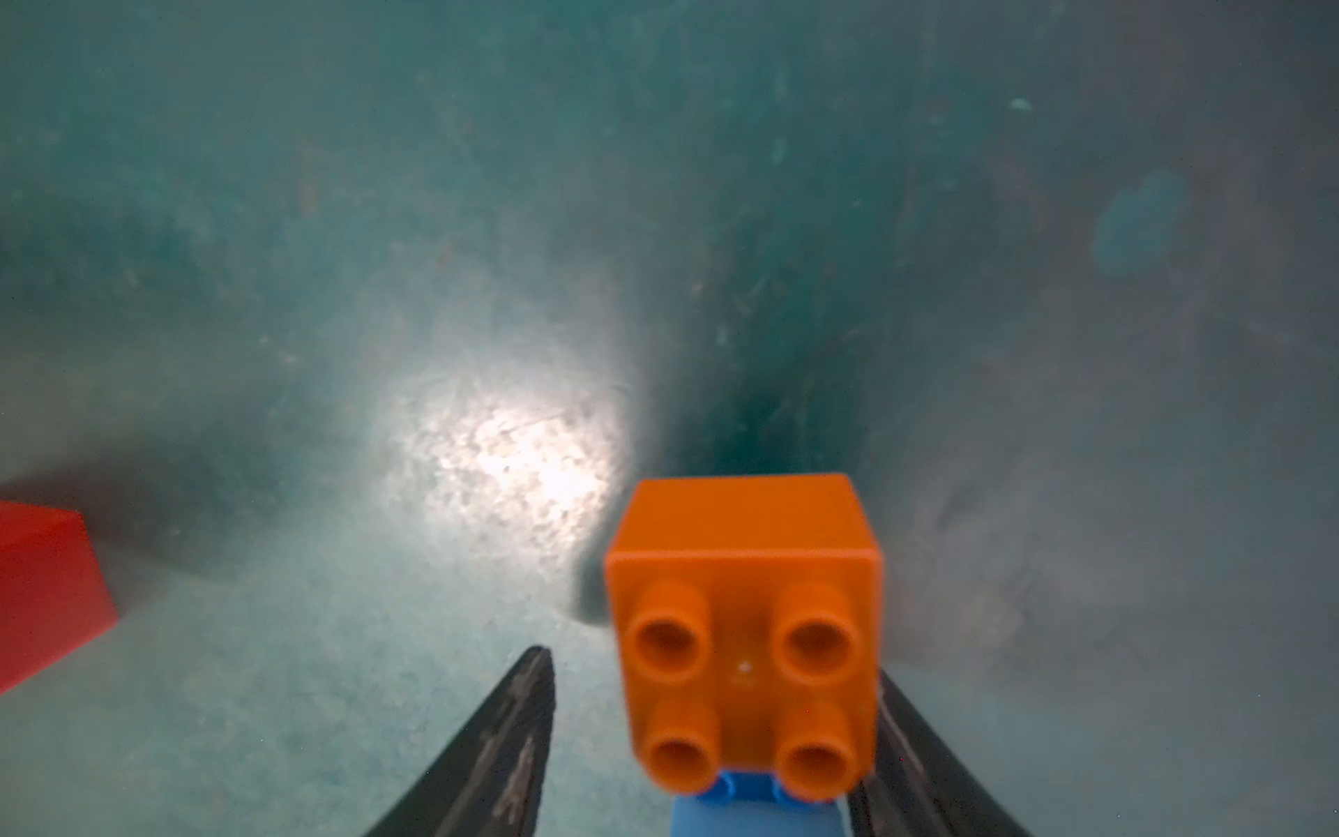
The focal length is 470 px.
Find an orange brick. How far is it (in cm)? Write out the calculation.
Position in the image: (741, 562)
Edges: (617, 637), (878, 637)
Size in pixels = 878 − 617 = 261 px
Real size ≈ 3.1 cm
Distance = focal length × real size ÷ size in pixels = 470 × 3.1 ÷ 261 = 5.6 cm
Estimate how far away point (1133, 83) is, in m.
0.07
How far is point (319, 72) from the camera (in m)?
0.08
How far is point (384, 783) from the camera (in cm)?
13.7
